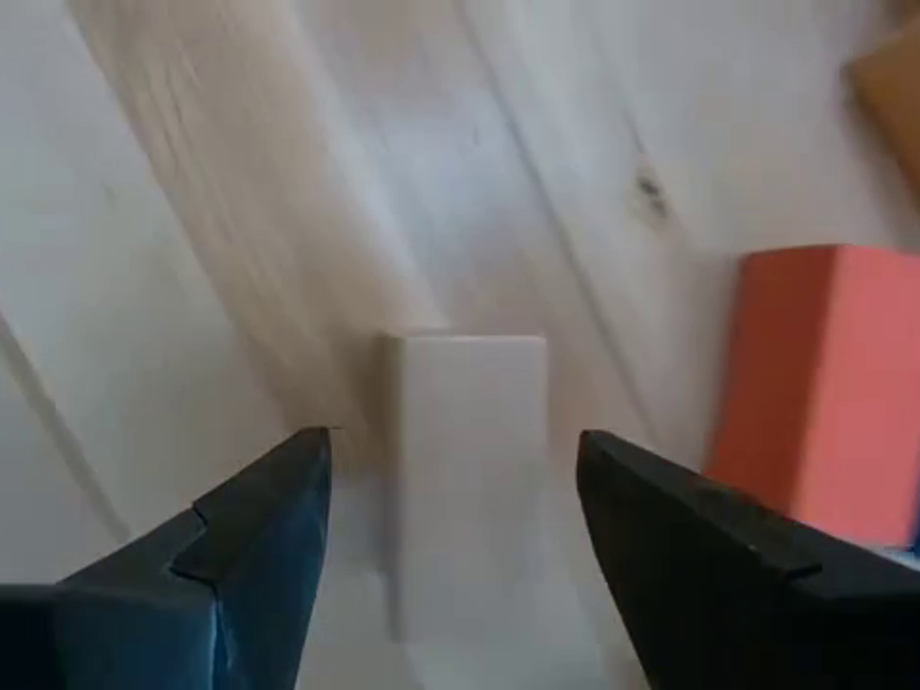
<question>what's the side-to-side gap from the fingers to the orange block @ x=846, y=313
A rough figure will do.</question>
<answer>8 cm to the right</answer>
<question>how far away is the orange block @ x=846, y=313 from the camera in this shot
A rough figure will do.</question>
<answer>About 13 cm</answer>
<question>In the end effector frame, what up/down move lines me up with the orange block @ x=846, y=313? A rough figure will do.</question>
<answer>2 cm up</answer>
